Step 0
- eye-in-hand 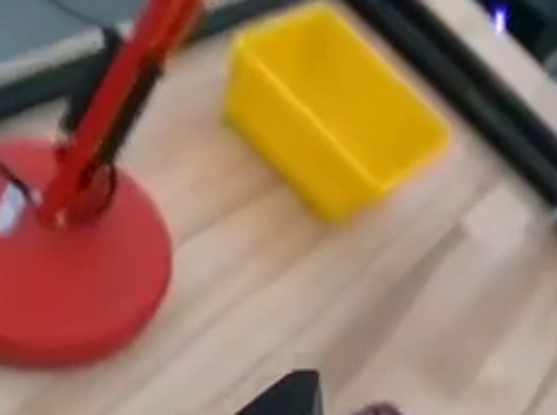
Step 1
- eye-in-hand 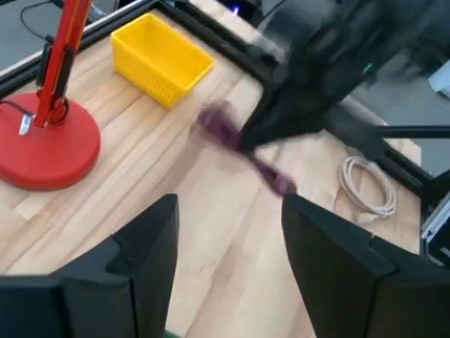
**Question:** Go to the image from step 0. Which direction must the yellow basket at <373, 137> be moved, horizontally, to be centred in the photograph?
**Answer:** left

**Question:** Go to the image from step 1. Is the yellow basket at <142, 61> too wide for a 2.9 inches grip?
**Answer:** yep

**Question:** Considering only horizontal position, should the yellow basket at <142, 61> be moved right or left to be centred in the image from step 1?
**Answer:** right

